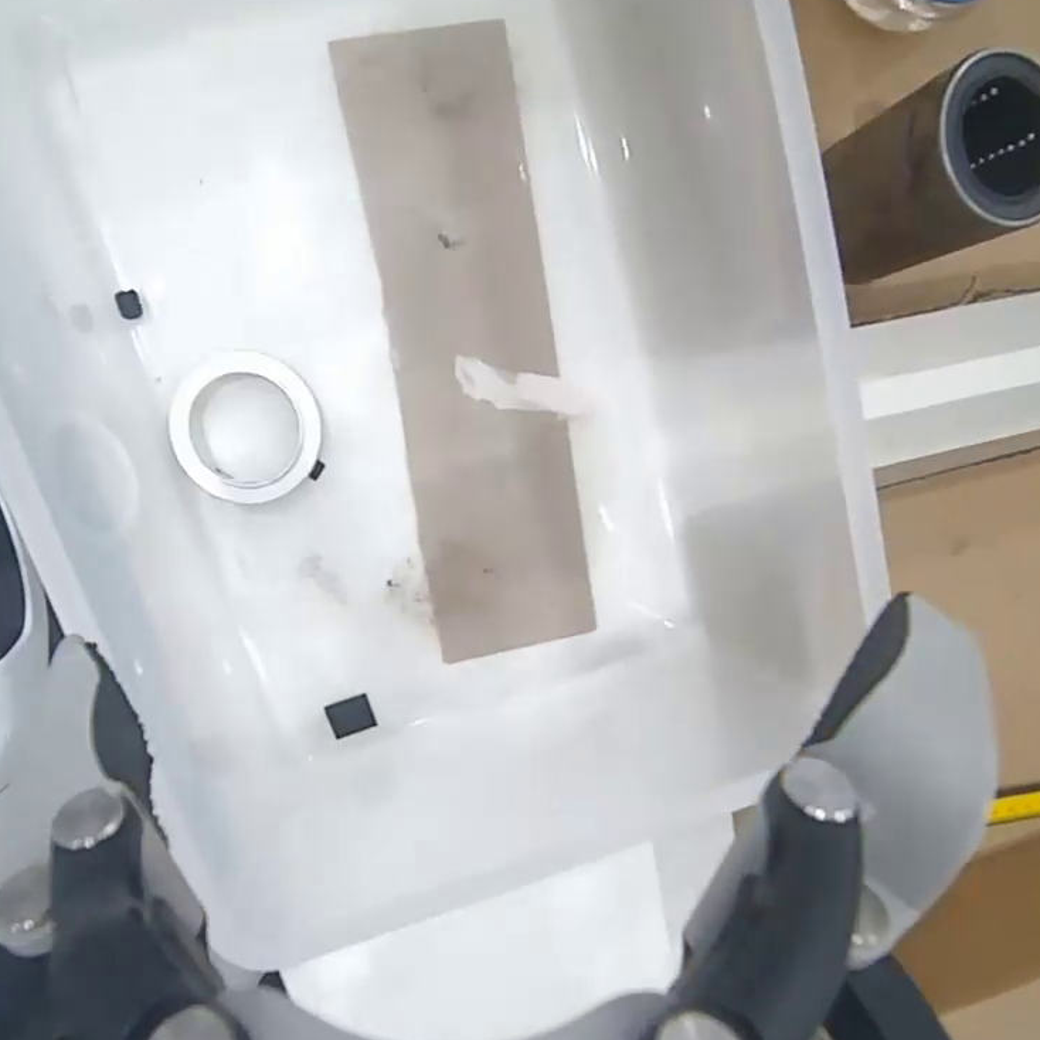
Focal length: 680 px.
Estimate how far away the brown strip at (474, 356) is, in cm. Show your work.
Physical size ~ 21.2 cm
Opposite edges: (416, 31), (527, 645)
Size in the image = sqrt((527 - 416)**2 + (645 - 31)**2) = 624 px
Distance from the camera = focal length * physical size / size in the image = 680 * 21.2 / 624 = 23.1 cm
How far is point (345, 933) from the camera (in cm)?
18.9
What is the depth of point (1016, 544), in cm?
28.9
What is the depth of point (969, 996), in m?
0.260
